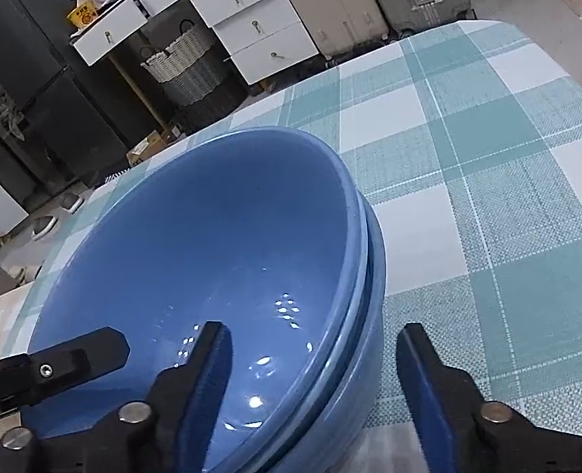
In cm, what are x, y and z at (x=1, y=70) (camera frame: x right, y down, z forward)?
(-174.9, -97.2, 188.1)

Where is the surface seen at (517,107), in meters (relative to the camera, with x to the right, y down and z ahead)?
(0.183, -0.105, 0.288)

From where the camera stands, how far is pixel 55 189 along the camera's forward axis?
8.949 ft

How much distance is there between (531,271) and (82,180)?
2817 mm

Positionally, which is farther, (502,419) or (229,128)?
(229,128)

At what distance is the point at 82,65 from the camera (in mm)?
1902

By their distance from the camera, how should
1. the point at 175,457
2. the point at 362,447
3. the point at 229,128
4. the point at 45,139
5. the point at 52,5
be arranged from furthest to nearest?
1. the point at 45,139
2. the point at 52,5
3. the point at 229,128
4. the point at 362,447
5. the point at 175,457

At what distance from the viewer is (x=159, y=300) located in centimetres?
22.7

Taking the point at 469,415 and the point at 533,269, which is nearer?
the point at 469,415

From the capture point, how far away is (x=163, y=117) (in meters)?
2.245

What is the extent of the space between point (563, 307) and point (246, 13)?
181.0 centimetres

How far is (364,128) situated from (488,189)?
156 mm

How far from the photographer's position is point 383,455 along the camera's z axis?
0.176 metres

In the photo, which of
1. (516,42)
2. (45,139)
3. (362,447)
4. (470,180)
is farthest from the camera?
(45,139)

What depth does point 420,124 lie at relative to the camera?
1.096ft

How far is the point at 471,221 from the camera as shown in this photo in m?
0.240

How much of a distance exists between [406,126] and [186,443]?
327 mm

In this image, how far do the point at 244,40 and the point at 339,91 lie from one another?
1503 mm

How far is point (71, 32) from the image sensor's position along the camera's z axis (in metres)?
1.834

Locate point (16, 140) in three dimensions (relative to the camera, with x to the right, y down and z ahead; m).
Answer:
(-1.952, -0.664, 2.402)

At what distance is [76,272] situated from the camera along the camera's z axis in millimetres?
209

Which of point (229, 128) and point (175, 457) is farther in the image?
point (229, 128)

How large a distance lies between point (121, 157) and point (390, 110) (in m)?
2.217
